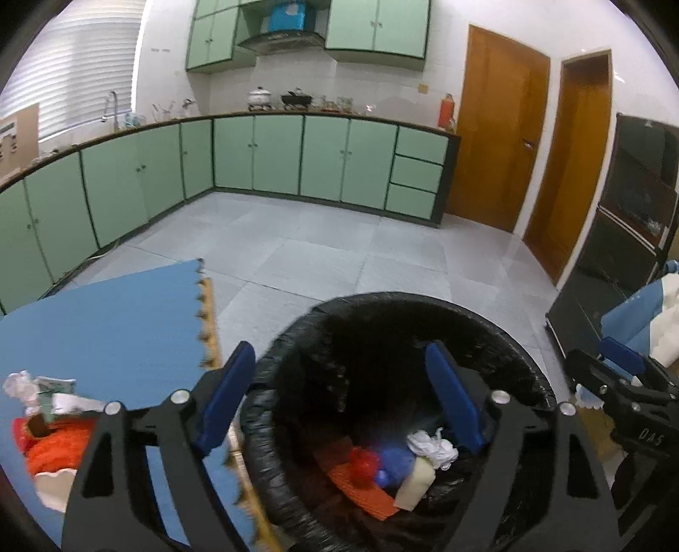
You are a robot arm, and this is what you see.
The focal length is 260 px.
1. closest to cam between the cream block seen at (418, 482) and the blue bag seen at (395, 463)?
The cream block.
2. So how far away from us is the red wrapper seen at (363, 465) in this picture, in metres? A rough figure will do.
0.33m.
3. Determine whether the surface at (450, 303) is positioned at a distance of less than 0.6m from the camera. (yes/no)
Yes.
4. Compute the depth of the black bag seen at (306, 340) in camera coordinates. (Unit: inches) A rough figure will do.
10in.
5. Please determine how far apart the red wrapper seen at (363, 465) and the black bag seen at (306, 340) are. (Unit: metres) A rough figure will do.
0.25m.
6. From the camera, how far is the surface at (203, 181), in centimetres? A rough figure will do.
211cm.
